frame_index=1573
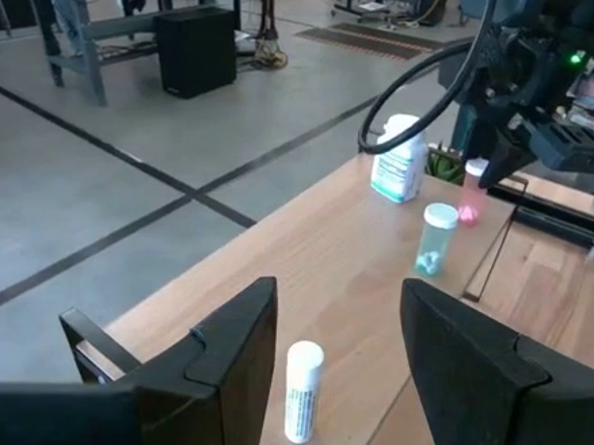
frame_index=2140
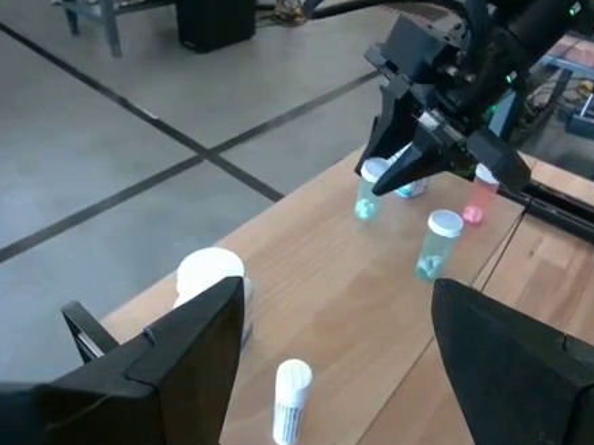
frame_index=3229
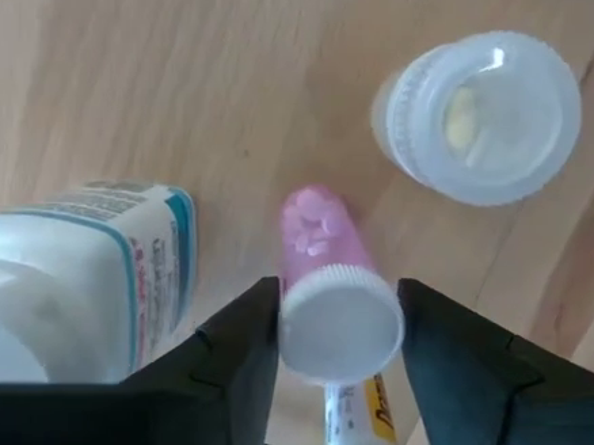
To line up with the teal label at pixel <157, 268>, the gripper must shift left.
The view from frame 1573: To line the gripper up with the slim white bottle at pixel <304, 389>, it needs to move 11mm to the left.
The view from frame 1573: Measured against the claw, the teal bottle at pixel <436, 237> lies right.
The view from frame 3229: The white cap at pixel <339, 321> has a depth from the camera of 91mm.
